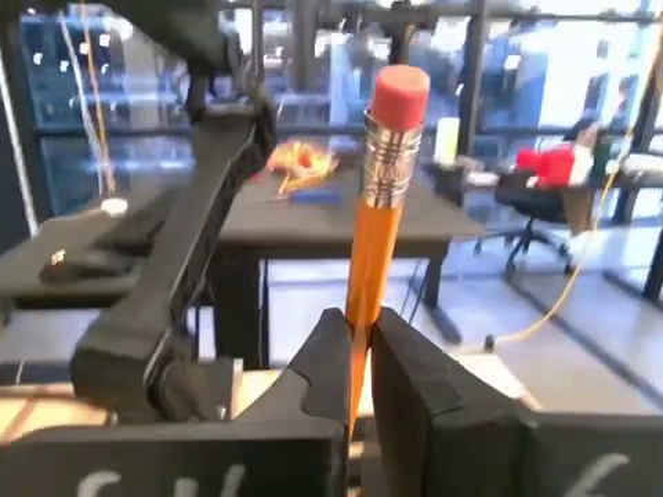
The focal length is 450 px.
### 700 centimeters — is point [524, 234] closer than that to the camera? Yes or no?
Yes.

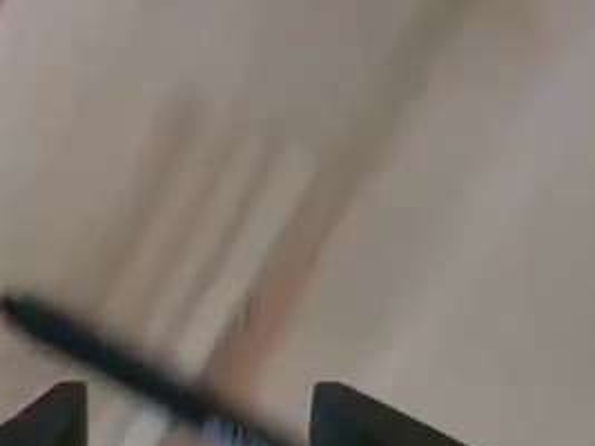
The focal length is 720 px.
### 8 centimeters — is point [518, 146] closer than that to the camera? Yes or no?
No.

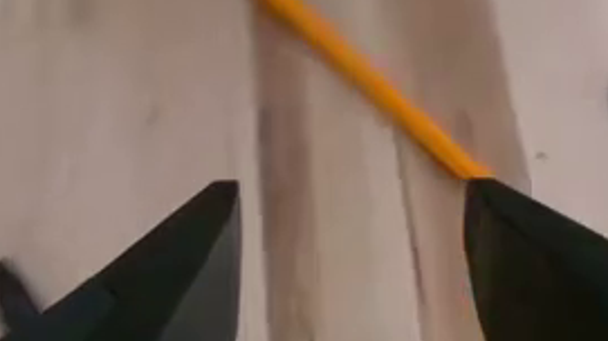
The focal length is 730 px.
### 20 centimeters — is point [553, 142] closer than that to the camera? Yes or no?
No.

